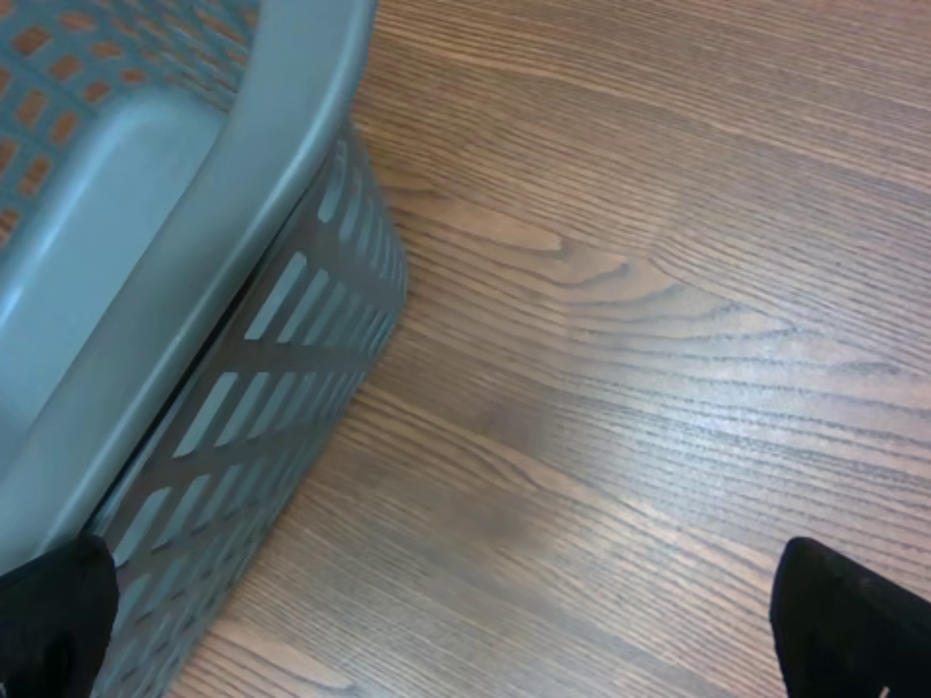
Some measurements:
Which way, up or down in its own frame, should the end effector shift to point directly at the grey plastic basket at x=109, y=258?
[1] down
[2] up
[1]
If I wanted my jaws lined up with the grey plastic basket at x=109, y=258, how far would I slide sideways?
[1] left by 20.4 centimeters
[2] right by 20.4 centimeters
[1]
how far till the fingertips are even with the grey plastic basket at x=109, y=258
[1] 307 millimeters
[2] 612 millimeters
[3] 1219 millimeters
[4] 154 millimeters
[1]
